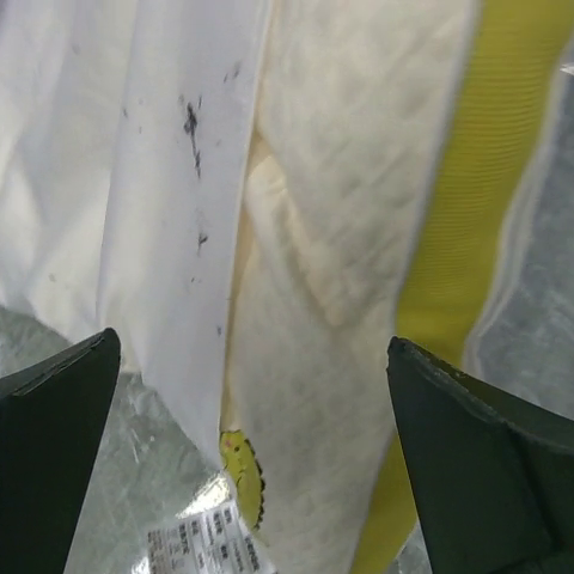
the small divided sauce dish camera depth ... Not visible
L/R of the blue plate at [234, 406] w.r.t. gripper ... Not in this picture
